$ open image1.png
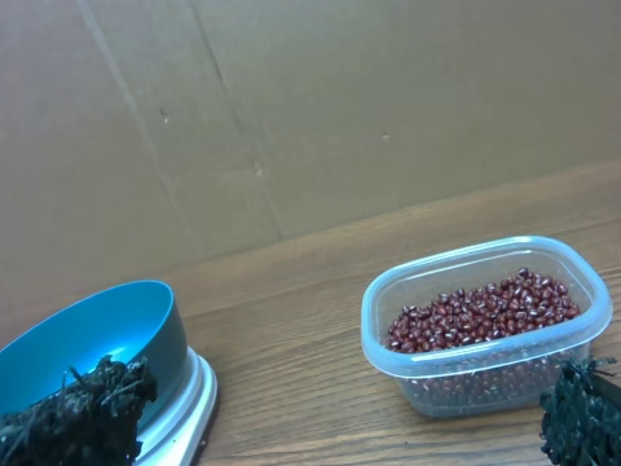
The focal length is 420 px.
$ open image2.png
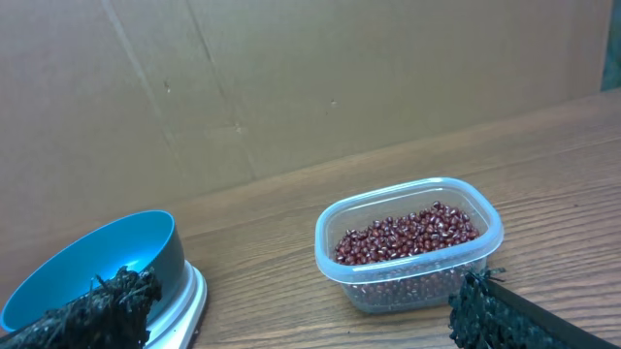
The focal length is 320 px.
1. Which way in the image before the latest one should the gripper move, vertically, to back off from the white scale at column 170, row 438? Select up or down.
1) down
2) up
2
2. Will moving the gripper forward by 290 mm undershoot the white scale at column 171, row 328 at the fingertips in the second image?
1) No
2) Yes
1
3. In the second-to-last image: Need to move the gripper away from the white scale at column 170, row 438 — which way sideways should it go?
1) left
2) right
2
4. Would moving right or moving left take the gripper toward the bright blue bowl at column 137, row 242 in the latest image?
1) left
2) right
1
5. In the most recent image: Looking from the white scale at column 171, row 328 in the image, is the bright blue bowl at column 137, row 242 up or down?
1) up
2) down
1
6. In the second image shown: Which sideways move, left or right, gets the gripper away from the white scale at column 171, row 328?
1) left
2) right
2
